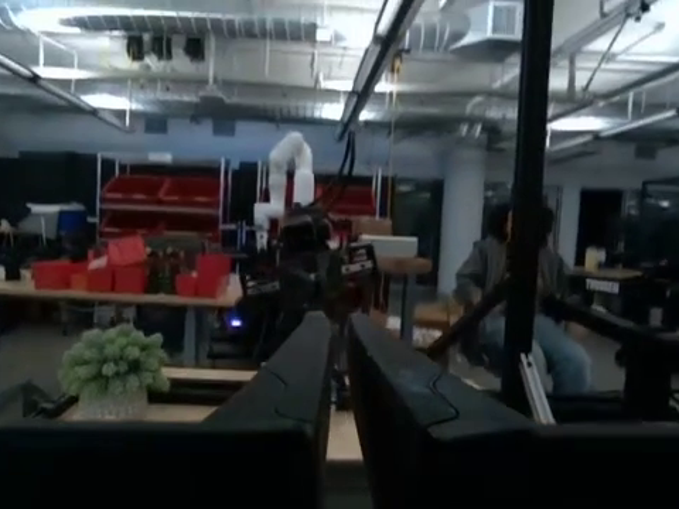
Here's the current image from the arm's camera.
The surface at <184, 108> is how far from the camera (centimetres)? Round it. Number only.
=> 484
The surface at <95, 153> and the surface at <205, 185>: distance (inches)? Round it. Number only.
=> 53
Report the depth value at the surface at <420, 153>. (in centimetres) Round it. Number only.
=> 508
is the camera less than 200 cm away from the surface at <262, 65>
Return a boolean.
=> false
